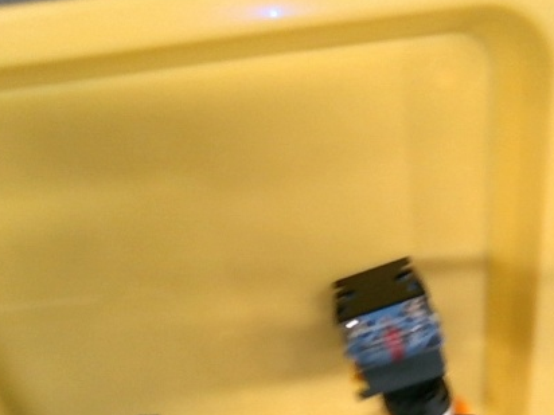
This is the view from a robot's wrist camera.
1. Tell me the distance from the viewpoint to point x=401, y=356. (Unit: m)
Looks like 0.187 m.
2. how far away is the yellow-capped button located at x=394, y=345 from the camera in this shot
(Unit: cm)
The yellow-capped button located at x=394, y=345 sits about 18.5 cm away.
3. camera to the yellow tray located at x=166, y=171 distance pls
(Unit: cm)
Looks like 19.3 cm.
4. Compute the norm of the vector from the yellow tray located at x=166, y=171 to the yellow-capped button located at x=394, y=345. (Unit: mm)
Roughly 105 mm.
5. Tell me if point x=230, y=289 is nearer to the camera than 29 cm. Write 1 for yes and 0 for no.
1
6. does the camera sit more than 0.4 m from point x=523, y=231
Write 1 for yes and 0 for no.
0
